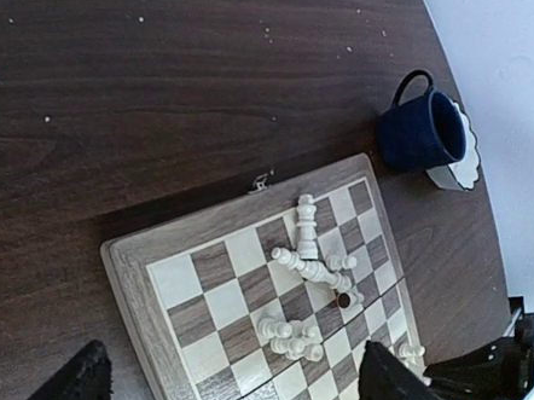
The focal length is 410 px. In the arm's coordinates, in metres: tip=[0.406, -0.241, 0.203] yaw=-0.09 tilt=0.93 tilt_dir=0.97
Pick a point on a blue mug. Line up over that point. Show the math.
Blue mug: at (421, 133)
Where the gripper would land: (77, 317)
Gap right in the picture ≈ 0.325 m
Gap up in the picture ≈ 0.187 m
Picture right, in the arm's axes = (cos(yaw), sin(yaw)) = (cos(-0.09), sin(-0.09)) = (0.996, -0.090)
Picture up, in the arm's axes = (-sin(yaw), cos(yaw)) = (0.090, 0.996)
Move = gap right × picture right + gap up × picture up = 0.325 × (0.996, -0.090) + 0.187 × (0.090, 0.996) = (0.341, 0.157) m
Goal = tip + move = (0.406, -0.241) + (0.341, 0.157) = (0.747, -0.084) m
Distance to move = √(0.341² + 0.157²) = 0.375 m
Lined up already (within 0.02 m)? 0.375 ≥ 0.02, so no
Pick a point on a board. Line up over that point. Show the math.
Board: at (195, 280)
Where the gripper would land: (77, 317)
Gap right in the picture ≈ 0.076 m
Gap up in the picture ≈ 0.030 m
Picture right, in the arm's axes = (cos(yaw), sin(yaw)) = (cos(-0.09), sin(-0.09)) = (0.996, -0.090)
Picture up, in the arm's axes = (-sin(yaw), cos(yaw)) = (0.090, 0.996)
Move = gap right × picture right + gap up × picture up = 0.076 × (0.996, -0.090) + 0.030 × (0.090, 0.996) = (0.078, 0.023) m
Goal = tip + move = (0.406, -0.241) + (0.078, 0.023) = (0.484, -0.218) m
Distance to move = √(0.078² + 0.023²) = 0.081 m
Lined up already (within 0.02 m)? 0.081 ≥ 0.02, so no
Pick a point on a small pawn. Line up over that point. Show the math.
Small pawn: at (271, 329)
Where the gripper would land: (77, 317)
Gap right in the picture ≈ 0.141 m
Gap up in the picture ≈ -0.006 m
Picture right, in the arm's axes = (cos(yaw), sin(yaw)) = (cos(-0.09), sin(-0.09)) = (0.996, -0.090)
Picture up, in the arm's axes = (-sin(yaw), cos(yaw)) = (0.090, 0.996)
Move = gap right × picture right + gap up × picture up = 0.141 × (0.996, -0.090) + (-0.006) × (0.090, 0.996) = (0.140, -0.019) m
Goal = tip + move = (0.406, -0.241) + (0.140, -0.019) = (0.546, -0.260) m
Distance to move = √(0.140² + (-0.019)²) = 0.141 m
Lined up already (within 0.02 m)? 0.141 ≥ 0.02, so no
